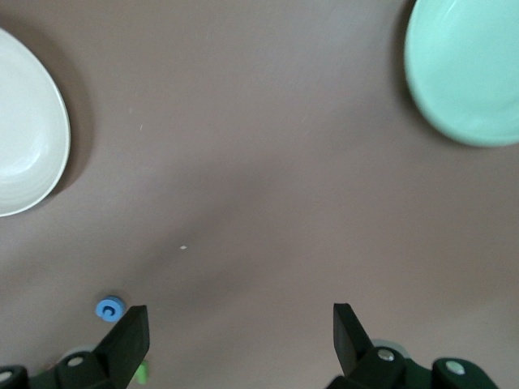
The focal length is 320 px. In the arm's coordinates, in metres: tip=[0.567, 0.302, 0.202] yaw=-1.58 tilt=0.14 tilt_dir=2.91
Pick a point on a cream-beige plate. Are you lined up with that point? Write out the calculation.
Cream-beige plate: at (25, 137)
Where the gripper would land: (255, 204)
Error right in the image ≈ -0.245 m
Error up in the image ≈ 0.079 m
Image right, in the arm's axes = (cos(yaw), sin(yaw)) = (cos(-1.58), sin(-1.58)) = (-0.009, -1.000)
Image up, in the arm's axes = (-sin(yaw), cos(yaw)) = (1.000, -0.009)
Move = error right × image right + error up × image up = -0.245 × (-0.009, -1.000) + 0.079 × (1.000, -0.009) = (0.081, 0.244) m
New position = tip + move = (0.567, 0.302) + (0.081, 0.244) = (0.648, 0.546) m
Distance to move = √(0.081² + 0.244²) = 0.257 m
Lined up (within 0.02 m)? 0.257 ≥ 0.02, so no
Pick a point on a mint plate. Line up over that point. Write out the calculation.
Mint plate: at (470, 73)
Where the gripper would land: (255, 204)
Error right in the image ≈ 0.224 m
Error up in the image ≈ 0.140 m
Image right, in the arm's axes = (cos(yaw), sin(yaw)) = (cos(-1.58), sin(-1.58)) = (-0.009, -1.000)
Image up, in the arm's axes = (-sin(yaw), cos(yaw)) = (1.000, -0.009)
Move = error right × image right + error up × image up = 0.224 × (-0.009, -1.000) + 0.140 × (1.000, -0.009) = (0.138, -0.225) m
New position = tip + move = (0.567, 0.302) + (0.138, -0.225) = (0.705, 0.077) m
Distance to move = √(0.138² + (-0.225)²) = 0.264 m
Lined up to begin with (within 0.02 m)? 0.264 ≥ 0.02, so no
